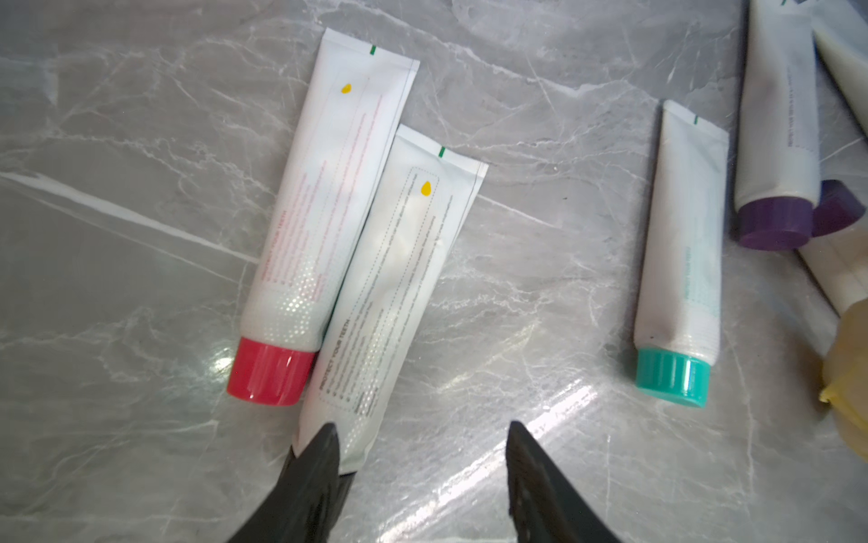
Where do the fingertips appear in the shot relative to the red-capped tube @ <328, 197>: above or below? Below.
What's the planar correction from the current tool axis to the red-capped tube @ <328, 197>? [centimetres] Left by 4.3 cm, up by 5.3 cm.
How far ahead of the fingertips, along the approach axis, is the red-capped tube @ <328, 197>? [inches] 2.7 in.
